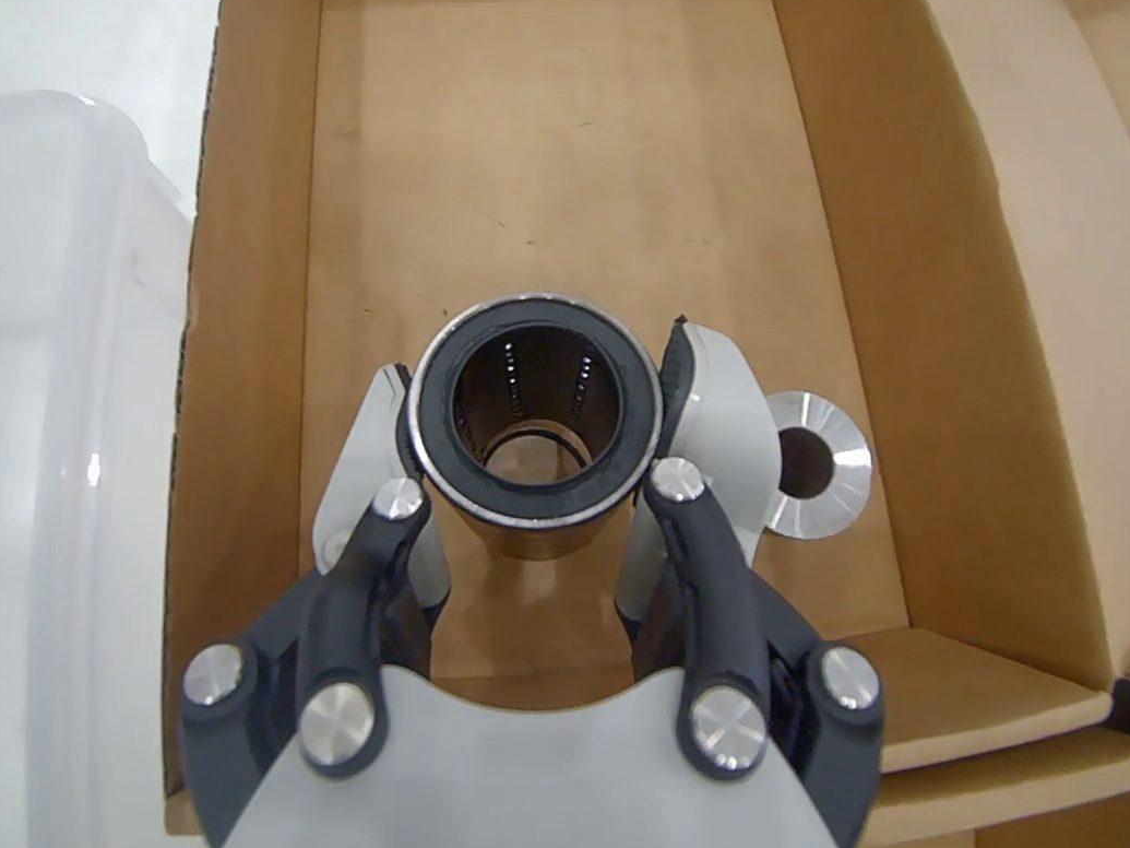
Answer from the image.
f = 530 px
[INFO] the black-rimmed bearing at x=536, y=498 width (real): 5.2 cm
